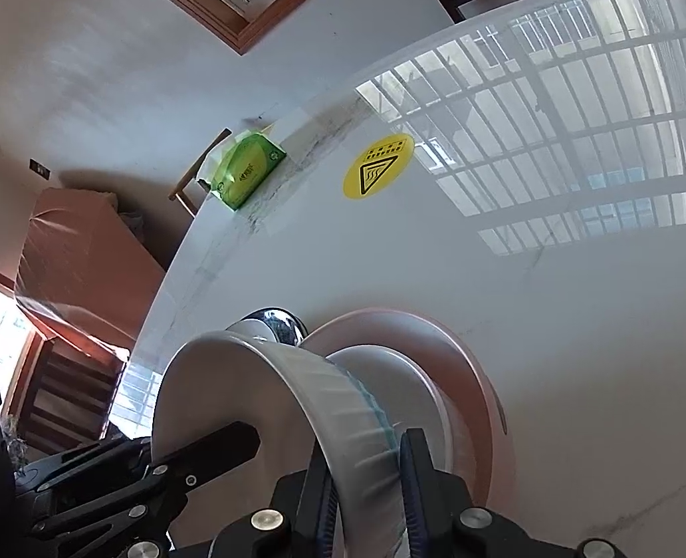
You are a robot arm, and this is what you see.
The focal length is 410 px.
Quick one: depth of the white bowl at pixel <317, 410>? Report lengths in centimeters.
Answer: 10 centimeters.
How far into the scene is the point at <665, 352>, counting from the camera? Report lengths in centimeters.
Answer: 15 centimeters.
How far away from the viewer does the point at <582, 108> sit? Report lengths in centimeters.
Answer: 27 centimeters.
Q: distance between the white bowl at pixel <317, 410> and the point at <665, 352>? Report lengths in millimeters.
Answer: 168 millimeters.
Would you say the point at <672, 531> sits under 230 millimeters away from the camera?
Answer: Yes.
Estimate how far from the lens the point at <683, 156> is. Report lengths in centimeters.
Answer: 19 centimeters.
